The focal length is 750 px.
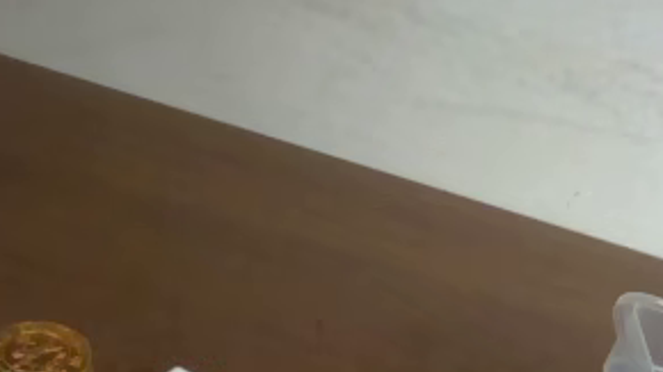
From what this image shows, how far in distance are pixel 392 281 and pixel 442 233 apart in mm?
98

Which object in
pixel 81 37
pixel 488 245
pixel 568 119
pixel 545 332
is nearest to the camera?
pixel 545 332

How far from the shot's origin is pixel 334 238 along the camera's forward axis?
51.4 cm

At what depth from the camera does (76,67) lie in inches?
25.84

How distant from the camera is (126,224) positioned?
0.463 m

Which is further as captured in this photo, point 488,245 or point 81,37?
point 81,37

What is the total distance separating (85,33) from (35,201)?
0.750 feet

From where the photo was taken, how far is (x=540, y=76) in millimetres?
594

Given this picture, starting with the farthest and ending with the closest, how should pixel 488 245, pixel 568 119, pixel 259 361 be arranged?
pixel 568 119
pixel 488 245
pixel 259 361

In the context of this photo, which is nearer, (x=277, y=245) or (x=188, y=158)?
(x=277, y=245)

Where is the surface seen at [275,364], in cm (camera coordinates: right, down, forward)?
(-2.8, 9.2, 37.9)

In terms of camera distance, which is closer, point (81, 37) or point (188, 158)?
point (188, 158)

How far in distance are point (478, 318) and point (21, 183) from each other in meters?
0.300

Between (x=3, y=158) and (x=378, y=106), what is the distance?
28.7 cm

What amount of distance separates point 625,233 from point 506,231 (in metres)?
0.119

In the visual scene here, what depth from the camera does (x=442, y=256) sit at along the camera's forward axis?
1.740ft

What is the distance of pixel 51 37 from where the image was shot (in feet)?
2.134

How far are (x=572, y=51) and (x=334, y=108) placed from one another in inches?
7.73

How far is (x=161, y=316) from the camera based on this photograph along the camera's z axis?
1.285 feet

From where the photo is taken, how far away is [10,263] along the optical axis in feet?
1.309

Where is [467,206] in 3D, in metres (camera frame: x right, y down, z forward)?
(0.115, 0.018, 0.622)

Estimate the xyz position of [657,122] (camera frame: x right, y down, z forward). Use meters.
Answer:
(0.264, -0.051, 0.592)

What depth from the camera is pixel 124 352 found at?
359 mm
